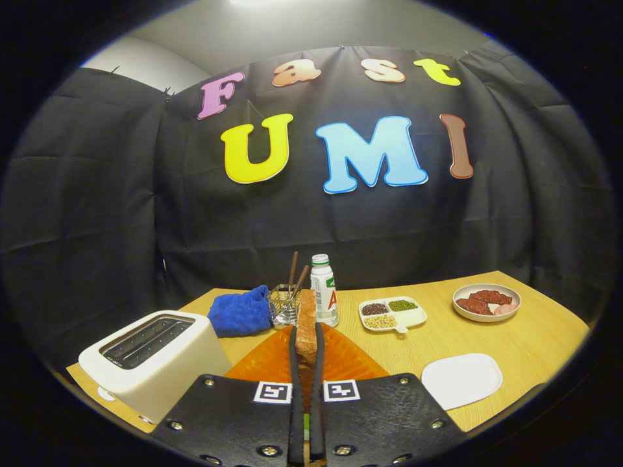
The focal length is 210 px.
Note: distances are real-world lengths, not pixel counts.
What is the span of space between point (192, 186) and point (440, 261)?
1069 millimetres

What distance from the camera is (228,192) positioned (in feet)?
2.598

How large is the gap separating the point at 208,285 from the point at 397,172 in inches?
36.75

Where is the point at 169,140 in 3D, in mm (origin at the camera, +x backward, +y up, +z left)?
(-841, 582, 750)

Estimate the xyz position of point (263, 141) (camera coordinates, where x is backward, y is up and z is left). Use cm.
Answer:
(-74.8, 41.8, 18.5)

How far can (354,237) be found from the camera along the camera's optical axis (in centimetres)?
70.4

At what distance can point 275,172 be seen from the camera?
744mm

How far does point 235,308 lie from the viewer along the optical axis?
19.06 inches

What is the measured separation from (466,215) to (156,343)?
0.909m

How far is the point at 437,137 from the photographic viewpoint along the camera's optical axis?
0.602 meters

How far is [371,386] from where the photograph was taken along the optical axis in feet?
0.196

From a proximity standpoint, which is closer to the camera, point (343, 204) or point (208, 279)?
point (343, 204)

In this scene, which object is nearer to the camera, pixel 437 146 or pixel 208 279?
pixel 437 146

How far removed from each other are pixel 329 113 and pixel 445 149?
454mm

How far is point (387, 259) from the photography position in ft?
2.271

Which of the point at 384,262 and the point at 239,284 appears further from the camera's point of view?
the point at 239,284

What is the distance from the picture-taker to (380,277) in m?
0.705

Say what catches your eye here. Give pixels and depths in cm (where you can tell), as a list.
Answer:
- round bowl (487, 303)
- white bottle (324, 288): 45.3 cm
- white toaster (153, 362): 13.1 cm
- wooden table (537, 343)
- orange plate (276, 362): 8.8 cm
- white tray (462, 380)
